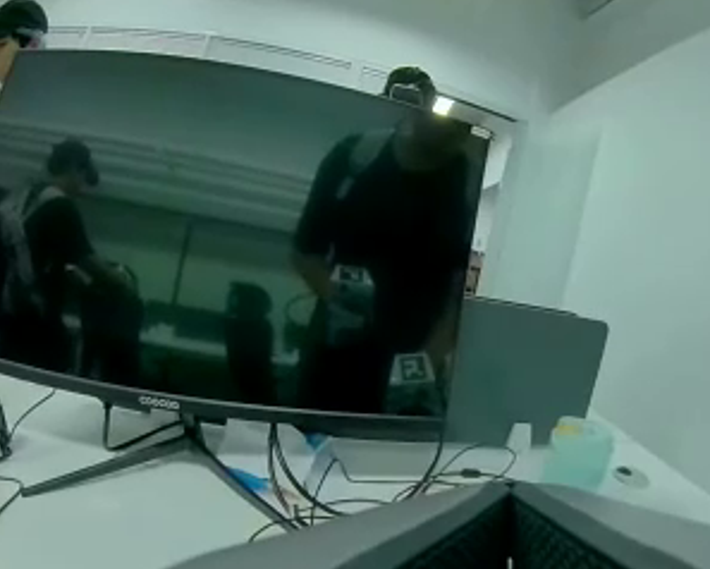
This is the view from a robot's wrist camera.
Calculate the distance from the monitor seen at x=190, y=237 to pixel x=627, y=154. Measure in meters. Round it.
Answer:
2.1 meters
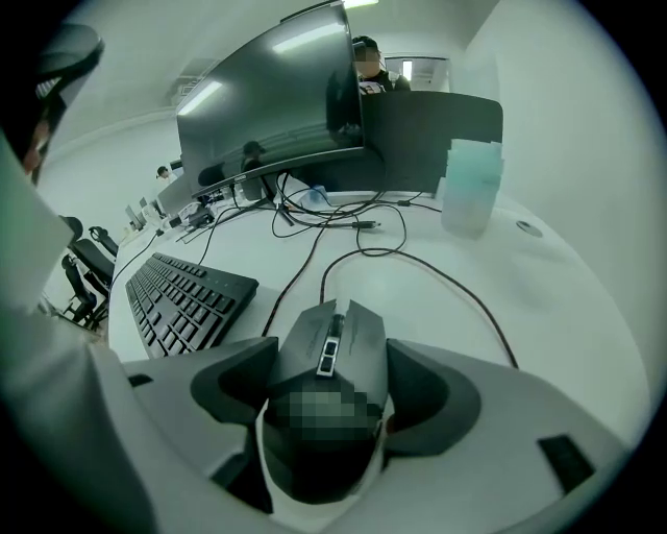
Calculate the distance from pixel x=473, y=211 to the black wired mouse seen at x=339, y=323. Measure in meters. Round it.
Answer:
0.2 meters
